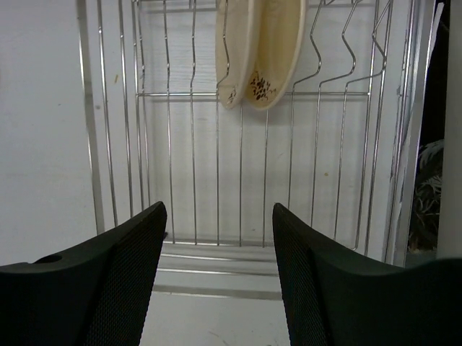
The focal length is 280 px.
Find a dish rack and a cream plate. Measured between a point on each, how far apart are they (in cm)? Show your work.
Dish rack: pixel (320, 154), depth ≈ 36.4 cm
Cream plate: pixel (244, 12), depth ≈ 21.7 cm
Offset in the image plane ≈ 14.3 cm
Depth offset = 36.4 - 21.7 = 14.7 cm
Total distance = √(offset in the image plane² + depth offset²) = √(14.3² + 14.7²) = 20.5 cm
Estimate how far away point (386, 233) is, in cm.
37.5
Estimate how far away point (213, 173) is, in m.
0.382
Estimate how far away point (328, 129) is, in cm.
35.7
